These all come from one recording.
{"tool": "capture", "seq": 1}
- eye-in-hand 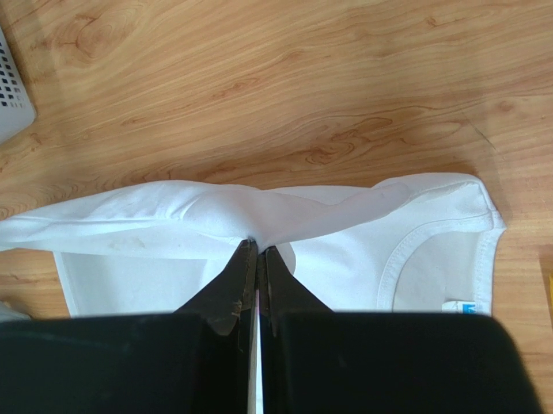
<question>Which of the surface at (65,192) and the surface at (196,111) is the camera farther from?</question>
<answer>Given the surface at (65,192) and the surface at (196,111), the farther one from the lens is the surface at (65,192).</answer>
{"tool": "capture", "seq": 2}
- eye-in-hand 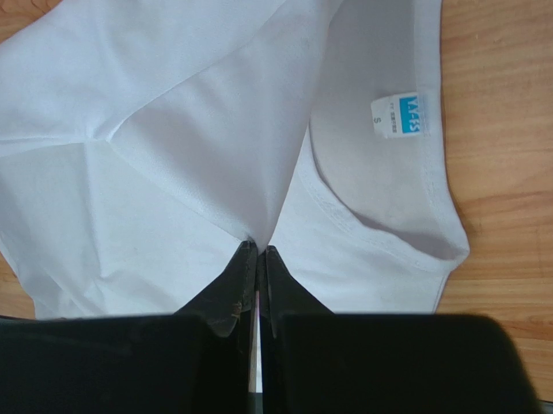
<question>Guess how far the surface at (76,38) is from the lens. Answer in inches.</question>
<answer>The surface at (76,38) is at a depth of 11.2 in.</answer>
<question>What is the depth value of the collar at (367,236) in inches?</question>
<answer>In this image, the depth of the collar at (367,236) is roughly 10.6 in.</answer>
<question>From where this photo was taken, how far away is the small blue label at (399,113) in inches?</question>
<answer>The small blue label at (399,113) appears at a camera distance of 8.7 in.</answer>
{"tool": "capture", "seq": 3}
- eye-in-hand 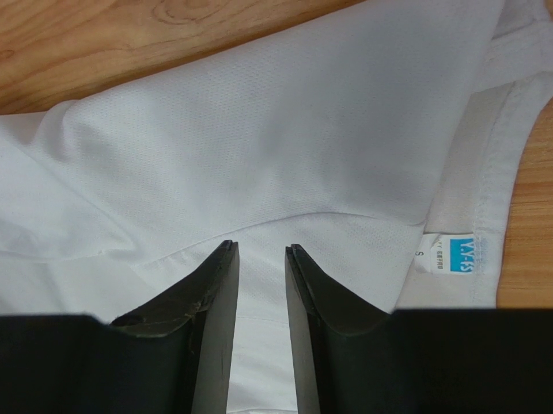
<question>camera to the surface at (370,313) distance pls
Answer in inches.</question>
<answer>The surface at (370,313) has a depth from the camera of 3.1 in.</answer>
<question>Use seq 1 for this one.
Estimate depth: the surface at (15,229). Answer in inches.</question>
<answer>The surface at (15,229) lies at roughly 17.1 in from the camera.</answer>
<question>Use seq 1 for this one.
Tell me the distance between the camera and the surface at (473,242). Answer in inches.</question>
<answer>The distance between the lens and the surface at (473,242) is 12.0 in.</answer>
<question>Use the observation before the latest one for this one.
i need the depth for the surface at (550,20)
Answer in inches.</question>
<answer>As far as I can tell, the surface at (550,20) is 7.0 in from the camera.</answer>
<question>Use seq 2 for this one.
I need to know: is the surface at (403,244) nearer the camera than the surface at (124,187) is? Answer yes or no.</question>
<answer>yes</answer>
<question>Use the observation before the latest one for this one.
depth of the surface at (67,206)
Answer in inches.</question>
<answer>The estimated depth of the surface at (67,206) from the camera is 15.6 in.</answer>
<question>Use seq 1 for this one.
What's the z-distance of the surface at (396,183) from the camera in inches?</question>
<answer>Along the camera's viewing axis, the surface at (396,183) is 12.3 in out.</answer>
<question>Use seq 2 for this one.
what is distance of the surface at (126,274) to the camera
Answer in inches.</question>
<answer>The camera sees the surface at (126,274) at a depth of 16.2 in.</answer>
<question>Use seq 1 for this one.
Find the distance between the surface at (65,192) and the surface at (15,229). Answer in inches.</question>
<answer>Straight-line distance, the surface at (65,192) to the surface at (15,229): 3.6 in.</answer>
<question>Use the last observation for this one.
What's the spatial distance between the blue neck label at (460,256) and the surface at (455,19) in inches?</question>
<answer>Going straight from the blue neck label at (460,256) to the surface at (455,19) covers 4.3 in.</answer>
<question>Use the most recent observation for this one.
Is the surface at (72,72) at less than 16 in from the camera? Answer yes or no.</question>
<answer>yes</answer>
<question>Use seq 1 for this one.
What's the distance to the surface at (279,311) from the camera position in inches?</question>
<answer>Looking through the camera, the surface at (279,311) is about 3.1 in away.</answer>
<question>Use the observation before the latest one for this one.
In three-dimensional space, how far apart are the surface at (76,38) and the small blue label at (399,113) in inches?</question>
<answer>The straight-line distance between the surface at (76,38) and the small blue label at (399,113) is 9.9 in.</answer>
